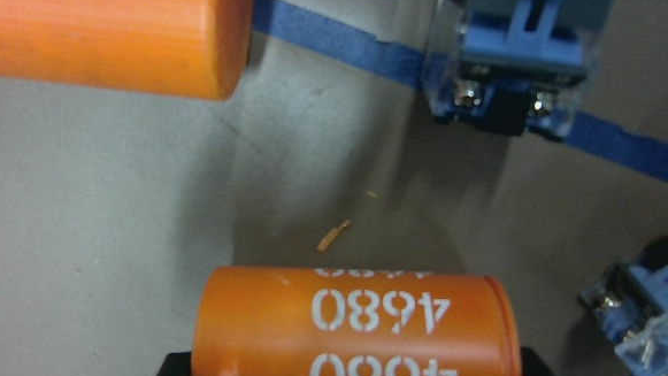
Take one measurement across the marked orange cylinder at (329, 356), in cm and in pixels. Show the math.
True span ≈ 7.2 cm
Endpoints: (193, 352), (519, 363)
Span in pixels = √((519 - 193)² + (363 - 352)²) = 326 px
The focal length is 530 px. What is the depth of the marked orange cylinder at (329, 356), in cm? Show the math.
Distance = focal length · true span / span in pixels = 530 · 7.2 / 326 = 11.7 cm
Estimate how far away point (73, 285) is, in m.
0.18
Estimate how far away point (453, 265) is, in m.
0.17
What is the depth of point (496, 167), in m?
0.15
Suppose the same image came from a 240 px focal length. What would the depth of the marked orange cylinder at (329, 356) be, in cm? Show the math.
Distance = focal length · true span / span in pixels = 240 · 7.2 / 326 = 5.3 cm
